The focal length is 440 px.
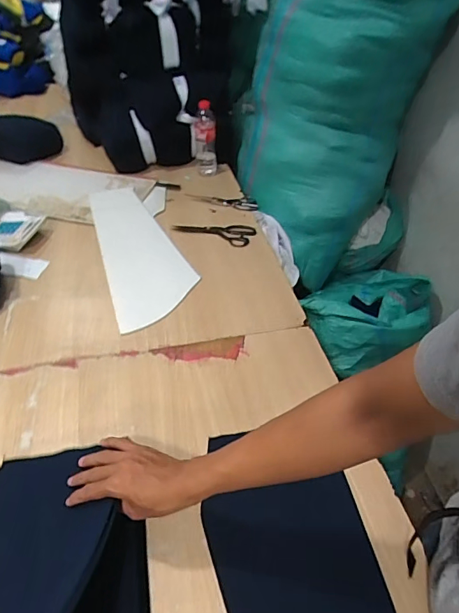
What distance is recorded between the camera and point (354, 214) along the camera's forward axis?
130.2 cm

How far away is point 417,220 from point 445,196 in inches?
4.20

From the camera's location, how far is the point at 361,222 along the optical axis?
4.482 ft

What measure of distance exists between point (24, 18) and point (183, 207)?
5.263 ft

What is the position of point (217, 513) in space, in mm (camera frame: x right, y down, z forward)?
(-17, 292, 626)

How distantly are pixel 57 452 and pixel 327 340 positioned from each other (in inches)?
29.65

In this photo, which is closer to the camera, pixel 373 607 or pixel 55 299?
pixel 373 607

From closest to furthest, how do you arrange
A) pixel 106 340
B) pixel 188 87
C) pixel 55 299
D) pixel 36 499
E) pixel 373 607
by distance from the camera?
pixel 373 607 < pixel 36 499 < pixel 106 340 < pixel 55 299 < pixel 188 87

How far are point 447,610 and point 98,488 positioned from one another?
0.405m

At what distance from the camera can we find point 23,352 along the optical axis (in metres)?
0.839

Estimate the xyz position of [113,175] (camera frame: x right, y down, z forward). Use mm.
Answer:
(-357, -404, 1366)

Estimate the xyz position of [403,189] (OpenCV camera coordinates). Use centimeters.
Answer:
(54.3, -36.4, 137.9)

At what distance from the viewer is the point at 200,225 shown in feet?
3.903

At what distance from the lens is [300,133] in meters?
1.226

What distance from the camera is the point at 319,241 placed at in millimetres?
1310

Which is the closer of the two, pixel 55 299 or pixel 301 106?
pixel 55 299

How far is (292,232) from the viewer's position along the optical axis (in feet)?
4.274

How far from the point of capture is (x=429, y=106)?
3.989 feet

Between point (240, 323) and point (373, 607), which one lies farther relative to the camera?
point (240, 323)

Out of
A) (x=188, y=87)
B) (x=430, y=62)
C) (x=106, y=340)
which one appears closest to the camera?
(x=106, y=340)

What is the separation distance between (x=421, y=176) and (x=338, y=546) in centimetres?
99.1

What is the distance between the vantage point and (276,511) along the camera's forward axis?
628 millimetres

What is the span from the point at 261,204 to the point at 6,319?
74.2cm
